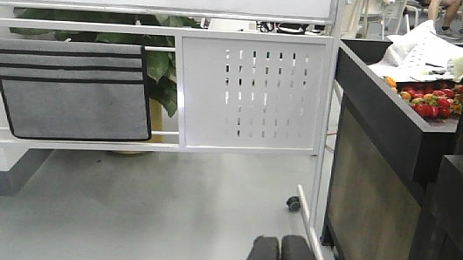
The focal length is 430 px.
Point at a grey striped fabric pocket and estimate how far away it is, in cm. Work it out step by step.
Pixel: (66, 91)
Opposite edges: (74, 140), (76, 43)
Span in the image = sqrt((76 - 74)^2 + (140 - 43)^2) = 97 px
Physical span: about 28.8 cm
Depth = focal length * physical span / span in the image = 430 * 28.8 / 97 = 127.7 cm
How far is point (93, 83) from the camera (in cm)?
122.1
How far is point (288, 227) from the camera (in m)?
1.643
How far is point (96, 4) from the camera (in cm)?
114.1
